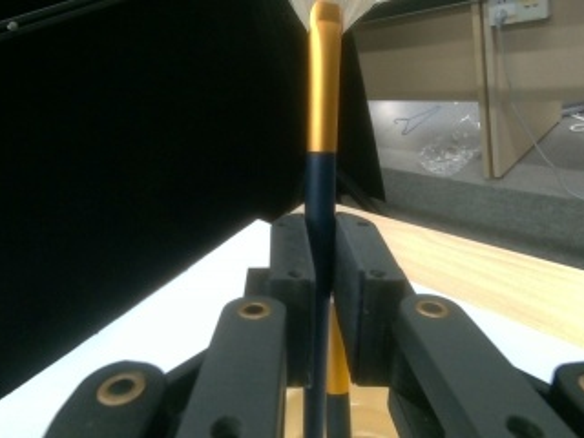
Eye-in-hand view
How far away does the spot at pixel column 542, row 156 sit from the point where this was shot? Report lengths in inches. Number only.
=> 62.3
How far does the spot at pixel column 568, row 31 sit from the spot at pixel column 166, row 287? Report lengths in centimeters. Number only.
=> 131.2
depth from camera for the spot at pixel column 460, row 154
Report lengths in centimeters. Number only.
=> 176.3
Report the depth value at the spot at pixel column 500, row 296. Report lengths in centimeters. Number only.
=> 34.3
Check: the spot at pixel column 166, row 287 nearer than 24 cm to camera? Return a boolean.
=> false
